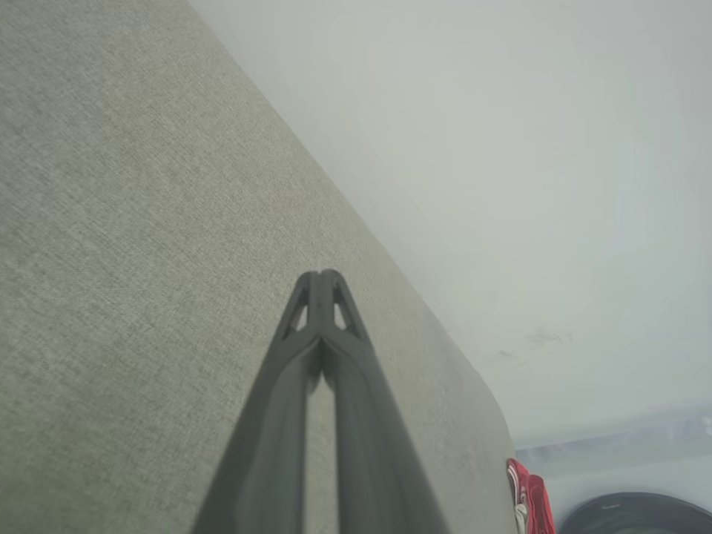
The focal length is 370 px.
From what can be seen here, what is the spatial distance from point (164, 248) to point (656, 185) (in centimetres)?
76.3

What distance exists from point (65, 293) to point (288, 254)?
0.157 meters

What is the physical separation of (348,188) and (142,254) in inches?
20.01

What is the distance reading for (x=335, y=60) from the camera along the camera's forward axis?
20.71 inches

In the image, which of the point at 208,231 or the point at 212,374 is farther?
the point at 208,231

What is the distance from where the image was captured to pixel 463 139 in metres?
0.592

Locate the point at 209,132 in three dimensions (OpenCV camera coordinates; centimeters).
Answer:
(-10.9, -10.0, 26.1)

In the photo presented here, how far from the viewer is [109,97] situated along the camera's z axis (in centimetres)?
19.6

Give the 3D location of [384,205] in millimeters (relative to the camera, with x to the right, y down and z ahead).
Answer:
(52, -114, 678)

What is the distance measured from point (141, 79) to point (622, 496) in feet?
4.436

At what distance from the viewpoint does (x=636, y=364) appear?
0.925 metres

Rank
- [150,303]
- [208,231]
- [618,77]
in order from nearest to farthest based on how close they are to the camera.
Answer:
[150,303] → [208,231] → [618,77]

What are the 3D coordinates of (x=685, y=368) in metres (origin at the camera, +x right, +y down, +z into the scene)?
(0.822, 0.255, 0.926)

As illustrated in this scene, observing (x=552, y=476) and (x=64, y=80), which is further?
(x=552, y=476)

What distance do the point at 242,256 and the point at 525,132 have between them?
52.6 cm

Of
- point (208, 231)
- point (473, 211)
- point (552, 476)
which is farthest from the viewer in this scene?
point (552, 476)

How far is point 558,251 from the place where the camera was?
72.3 cm

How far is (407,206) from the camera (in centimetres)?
67.7

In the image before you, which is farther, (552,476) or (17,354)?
(552,476)

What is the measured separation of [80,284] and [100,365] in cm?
3.5

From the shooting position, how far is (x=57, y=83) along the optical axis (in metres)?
0.172

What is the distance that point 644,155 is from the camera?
0.595 metres

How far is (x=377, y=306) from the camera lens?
38.0 cm
